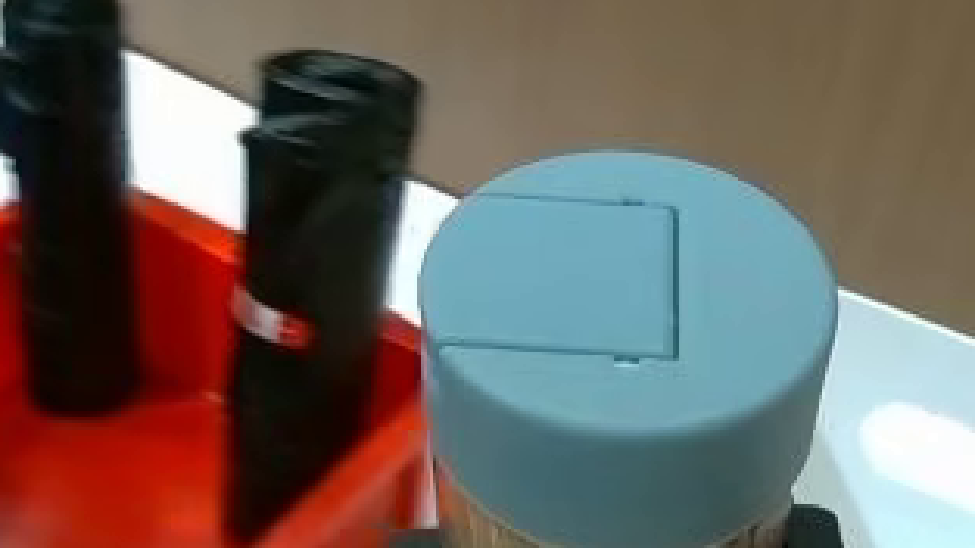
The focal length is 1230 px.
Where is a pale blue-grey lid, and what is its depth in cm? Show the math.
Pixel: (627, 306)
Opposite edges: (425, 354), (827, 354)
Size in pixels = 827 - 425 = 402 px
Physical size ~ 4.1 cm
Distance from the camera = focal length * physical size / size in pixels = 1230 * 4.1 / 402 = 12.5 cm
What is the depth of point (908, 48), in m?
0.45
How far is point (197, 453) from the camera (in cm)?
43.0
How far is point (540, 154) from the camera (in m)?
0.56
